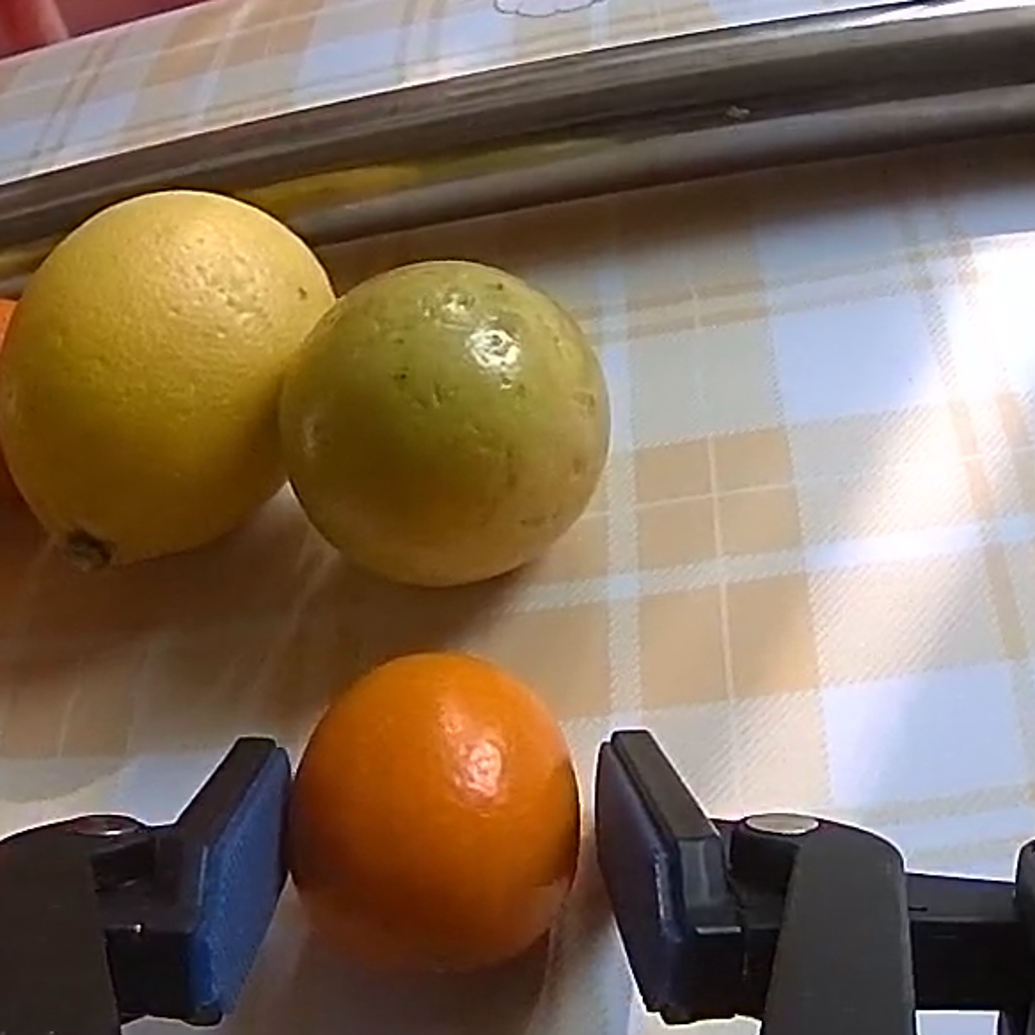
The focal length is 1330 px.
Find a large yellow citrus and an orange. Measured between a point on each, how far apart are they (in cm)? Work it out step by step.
Large yellow citrus: pixel (153, 339), depth ~ 19.3 cm
Orange: pixel (430, 812), depth ~ 12.7 cm
Difference across the image ~ 6.7 cm
Depth difference = 19.3 - 12.7 = 6.6 cm
Total distance = sqrt(difference across the image**2 + depth difference**2) = sqrt(6.7**2 + 6.6**2) = 9.4 cm
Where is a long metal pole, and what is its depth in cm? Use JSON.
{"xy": [785, 91], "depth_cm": 23.0}
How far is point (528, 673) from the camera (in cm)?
19.0
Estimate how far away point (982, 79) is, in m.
0.22
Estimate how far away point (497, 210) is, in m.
0.25
